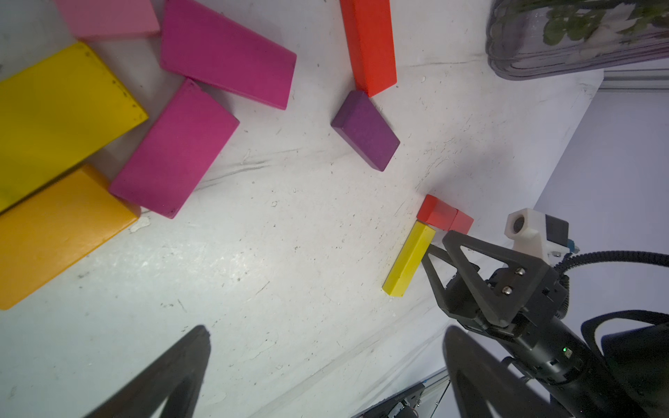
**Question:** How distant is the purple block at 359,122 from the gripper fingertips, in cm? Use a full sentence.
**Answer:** The Euclidean distance from the gripper fingertips to the purple block at 359,122 is 13.0 centimeters.

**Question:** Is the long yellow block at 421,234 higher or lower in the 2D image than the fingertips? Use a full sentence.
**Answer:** The long yellow block at 421,234 is higher in the 2D image.

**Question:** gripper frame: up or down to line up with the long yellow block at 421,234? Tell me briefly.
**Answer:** Go down.

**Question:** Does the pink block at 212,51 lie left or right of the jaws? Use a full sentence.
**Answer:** To reach the pink block at 212,51, the hand has to go left.

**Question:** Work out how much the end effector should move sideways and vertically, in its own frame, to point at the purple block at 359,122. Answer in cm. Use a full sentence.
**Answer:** It's 2.1 centimeters to the right and 6.2 centimeters up in the gripper's frame.

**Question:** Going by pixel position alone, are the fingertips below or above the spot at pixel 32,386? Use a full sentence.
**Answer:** The fingertips appear above the spot at pixel 32,386 in the shot.

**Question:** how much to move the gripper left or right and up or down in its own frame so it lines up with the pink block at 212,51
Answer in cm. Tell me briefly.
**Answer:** Go 5.3 centimeters to the left and 9.9 centimeters up.

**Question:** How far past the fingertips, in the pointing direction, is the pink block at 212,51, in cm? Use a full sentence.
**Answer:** Depth-wise, along the approach, the pink block at 212,51 lies in front of the fingers by 6.3 centimeters.

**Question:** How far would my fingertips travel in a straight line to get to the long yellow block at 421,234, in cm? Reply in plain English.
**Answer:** Distance from the fingertips to the long yellow block at 421,234: 20.7 centimeters.

